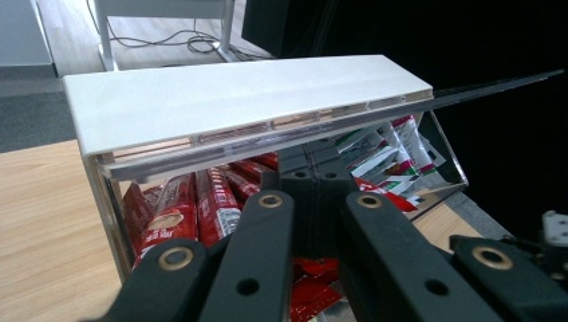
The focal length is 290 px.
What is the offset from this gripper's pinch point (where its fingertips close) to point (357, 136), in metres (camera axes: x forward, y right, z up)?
(0.124, 0.049, 0.022)

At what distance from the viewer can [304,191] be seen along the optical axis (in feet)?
0.290

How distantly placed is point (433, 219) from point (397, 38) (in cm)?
92.6

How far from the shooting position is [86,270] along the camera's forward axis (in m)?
0.317

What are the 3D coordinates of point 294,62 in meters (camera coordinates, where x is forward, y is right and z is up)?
(0.231, 0.008, 0.078)

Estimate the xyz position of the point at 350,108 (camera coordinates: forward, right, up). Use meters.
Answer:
(0.207, 0.047, 0.038)

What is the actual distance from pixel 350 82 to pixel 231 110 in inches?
4.36

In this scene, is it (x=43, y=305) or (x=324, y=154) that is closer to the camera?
(x=324, y=154)

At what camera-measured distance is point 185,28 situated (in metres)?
2.318

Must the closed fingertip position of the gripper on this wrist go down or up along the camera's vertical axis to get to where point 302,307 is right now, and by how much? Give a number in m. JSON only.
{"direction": "down", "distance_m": 0.064}

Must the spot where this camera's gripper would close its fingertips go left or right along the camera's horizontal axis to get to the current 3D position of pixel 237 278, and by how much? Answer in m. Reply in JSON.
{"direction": "left", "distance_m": 0.018}

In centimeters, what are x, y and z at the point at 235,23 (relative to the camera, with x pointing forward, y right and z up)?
(249.2, -42.2, 118.4)

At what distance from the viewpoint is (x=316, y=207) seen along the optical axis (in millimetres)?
89

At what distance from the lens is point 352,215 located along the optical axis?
0.073 m

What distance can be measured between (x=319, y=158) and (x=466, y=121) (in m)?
1.198

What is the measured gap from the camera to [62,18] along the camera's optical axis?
1942 mm

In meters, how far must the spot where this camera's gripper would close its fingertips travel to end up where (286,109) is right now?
0.075

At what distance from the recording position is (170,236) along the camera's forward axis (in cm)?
12.5

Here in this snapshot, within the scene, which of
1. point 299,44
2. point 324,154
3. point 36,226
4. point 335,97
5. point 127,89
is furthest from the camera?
point 299,44

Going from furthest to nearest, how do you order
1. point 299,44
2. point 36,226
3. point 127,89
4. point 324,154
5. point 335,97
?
point 299,44 > point 36,226 > point 335,97 > point 127,89 > point 324,154

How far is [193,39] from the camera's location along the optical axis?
221.5 centimetres

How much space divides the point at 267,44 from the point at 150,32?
2.955 ft

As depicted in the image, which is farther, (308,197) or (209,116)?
(209,116)

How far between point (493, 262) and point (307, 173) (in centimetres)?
5.1

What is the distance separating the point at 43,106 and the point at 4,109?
129 millimetres

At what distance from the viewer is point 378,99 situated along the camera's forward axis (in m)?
0.223

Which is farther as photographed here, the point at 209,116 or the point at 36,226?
the point at 36,226
